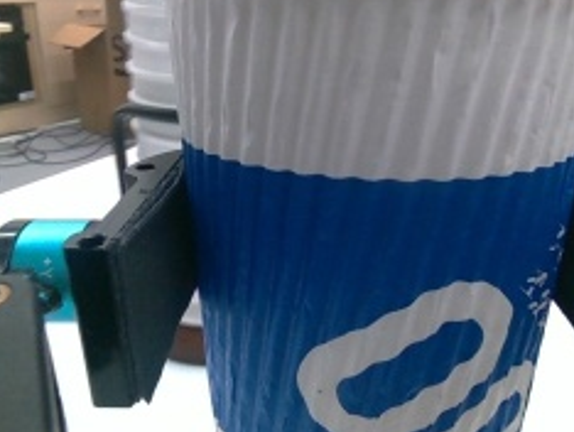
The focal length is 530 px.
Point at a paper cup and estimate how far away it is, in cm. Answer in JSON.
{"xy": [388, 62], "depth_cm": 5.7}
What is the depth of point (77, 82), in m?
2.597
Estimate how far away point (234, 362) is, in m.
0.084
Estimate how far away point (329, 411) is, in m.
0.075
